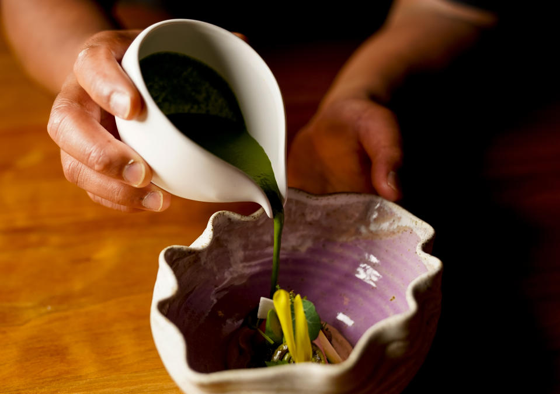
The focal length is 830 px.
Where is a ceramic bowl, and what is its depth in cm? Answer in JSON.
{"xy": [321, 268], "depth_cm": 46.3}
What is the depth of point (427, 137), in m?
0.61
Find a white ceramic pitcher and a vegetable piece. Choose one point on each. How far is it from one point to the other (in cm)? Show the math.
White ceramic pitcher: at (177, 147), depth ≈ 37.5 cm
Vegetable piece: at (288, 329), depth ≈ 38.7 cm
Gap across the image ≈ 9.8 cm
Depth gap = 38.7 - 37.5 = 1.2 cm
Straight-line distance = √(gap across the image² + depth gap²) = √(9.8² + 1.2²) = 9.9 cm
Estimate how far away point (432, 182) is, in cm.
55.9
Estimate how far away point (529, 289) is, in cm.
47.1
